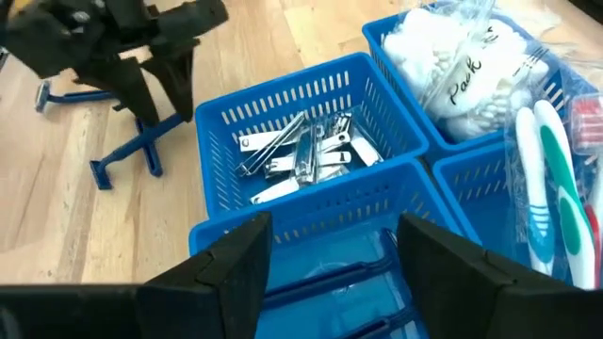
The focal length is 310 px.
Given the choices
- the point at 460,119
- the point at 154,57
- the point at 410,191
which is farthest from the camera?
the point at 154,57

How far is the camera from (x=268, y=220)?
97mm

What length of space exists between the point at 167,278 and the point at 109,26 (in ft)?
0.820

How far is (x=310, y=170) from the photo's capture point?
0.229m

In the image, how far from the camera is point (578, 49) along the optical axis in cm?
29.5

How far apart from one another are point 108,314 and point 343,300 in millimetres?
194

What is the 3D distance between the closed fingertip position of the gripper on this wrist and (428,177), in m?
0.101

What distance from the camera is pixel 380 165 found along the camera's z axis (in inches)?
7.63

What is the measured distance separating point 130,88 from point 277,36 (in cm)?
18.5

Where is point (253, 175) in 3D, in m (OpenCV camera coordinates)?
(-0.043, 0.004, 0.268)

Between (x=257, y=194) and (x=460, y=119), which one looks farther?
(x=257, y=194)

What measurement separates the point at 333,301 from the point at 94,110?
347 millimetres

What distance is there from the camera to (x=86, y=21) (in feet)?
0.668

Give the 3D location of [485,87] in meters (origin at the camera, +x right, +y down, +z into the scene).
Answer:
(0.129, -0.059, 0.213)

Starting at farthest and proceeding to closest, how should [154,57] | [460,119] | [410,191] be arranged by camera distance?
[154,57], [460,119], [410,191]

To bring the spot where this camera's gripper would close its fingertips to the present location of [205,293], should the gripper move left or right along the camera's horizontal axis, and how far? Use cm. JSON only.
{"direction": "left", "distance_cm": 2.8}

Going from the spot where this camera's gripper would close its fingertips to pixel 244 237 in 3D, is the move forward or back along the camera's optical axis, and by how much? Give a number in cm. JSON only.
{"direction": "back", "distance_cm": 2.7}

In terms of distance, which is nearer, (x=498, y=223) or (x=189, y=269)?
(x=189, y=269)

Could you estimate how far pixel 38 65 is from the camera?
0.701 feet

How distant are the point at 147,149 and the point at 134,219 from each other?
0.242ft

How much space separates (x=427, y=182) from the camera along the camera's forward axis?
183mm

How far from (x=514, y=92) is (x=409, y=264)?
0.177 m

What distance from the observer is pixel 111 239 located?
0.862ft

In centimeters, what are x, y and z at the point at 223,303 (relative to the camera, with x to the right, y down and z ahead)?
(-1.6, 2.6, 6.0)

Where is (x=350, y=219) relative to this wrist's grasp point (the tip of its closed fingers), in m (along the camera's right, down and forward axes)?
(0.024, 0.017, 0.115)

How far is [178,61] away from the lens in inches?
10.60

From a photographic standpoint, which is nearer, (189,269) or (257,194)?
(189,269)
